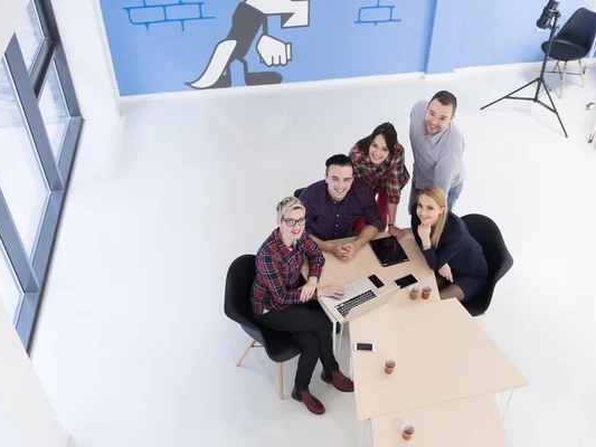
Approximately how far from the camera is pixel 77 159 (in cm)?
648

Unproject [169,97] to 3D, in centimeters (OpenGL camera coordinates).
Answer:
(-156, 152, -741)

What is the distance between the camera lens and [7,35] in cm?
308

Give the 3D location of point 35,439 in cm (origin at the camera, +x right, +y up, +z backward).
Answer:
(-146, -121, -342)

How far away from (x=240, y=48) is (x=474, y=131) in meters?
2.86

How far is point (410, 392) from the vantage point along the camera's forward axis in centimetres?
334

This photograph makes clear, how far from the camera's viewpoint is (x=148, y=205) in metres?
5.89

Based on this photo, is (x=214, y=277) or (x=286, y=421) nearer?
(x=286, y=421)

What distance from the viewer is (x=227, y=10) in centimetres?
687

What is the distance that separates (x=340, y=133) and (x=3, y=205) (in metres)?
3.64

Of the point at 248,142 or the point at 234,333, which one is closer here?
the point at 234,333

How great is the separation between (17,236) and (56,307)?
680mm

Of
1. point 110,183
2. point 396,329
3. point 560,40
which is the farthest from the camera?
point 560,40

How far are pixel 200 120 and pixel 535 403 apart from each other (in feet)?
15.3

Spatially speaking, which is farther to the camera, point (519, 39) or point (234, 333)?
point (519, 39)

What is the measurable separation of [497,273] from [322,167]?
8.71 feet

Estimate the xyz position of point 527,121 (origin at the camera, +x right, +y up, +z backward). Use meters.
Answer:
(2.64, 1.18, -7.00)

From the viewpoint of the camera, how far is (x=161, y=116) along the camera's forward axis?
7123 millimetres

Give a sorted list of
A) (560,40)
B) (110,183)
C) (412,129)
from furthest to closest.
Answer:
(560,40) → (110,183) → (412,129)

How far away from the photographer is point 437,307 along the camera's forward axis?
3.80 meters

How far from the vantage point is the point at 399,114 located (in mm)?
7080

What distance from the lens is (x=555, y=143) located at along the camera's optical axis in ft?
21.8

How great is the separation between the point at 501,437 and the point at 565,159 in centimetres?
410
